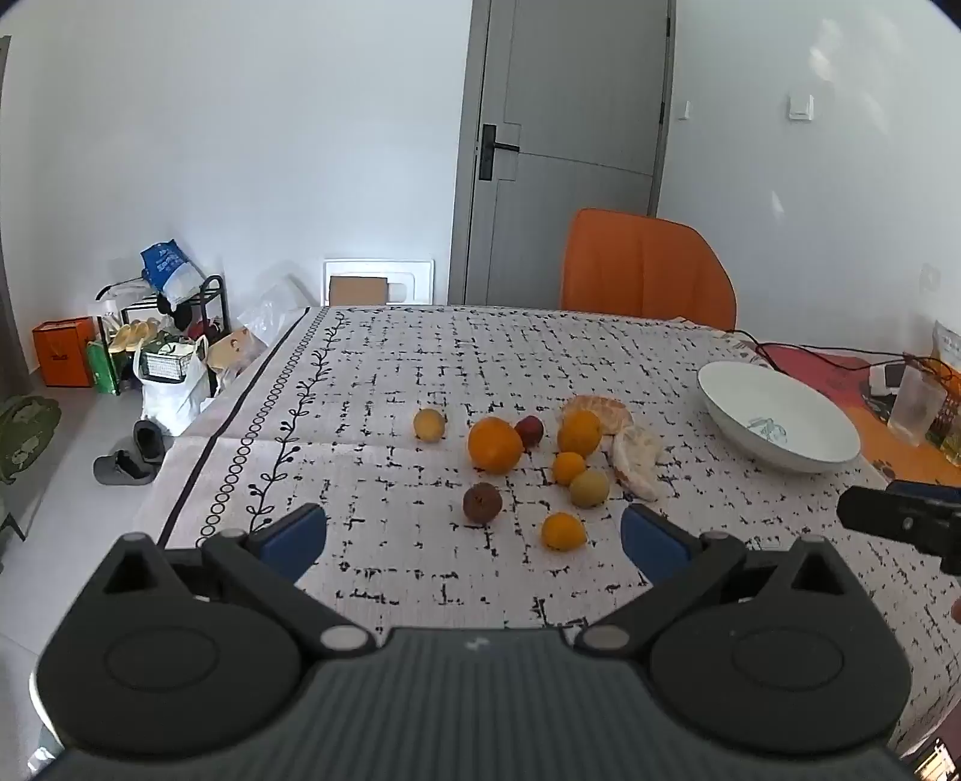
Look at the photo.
Does the right half of the photo contain less or more of the rack near (211, 288) than the left half? Answer: less
Which side of the photo is the rack near (211, 288) not on, left or right? Answer: right
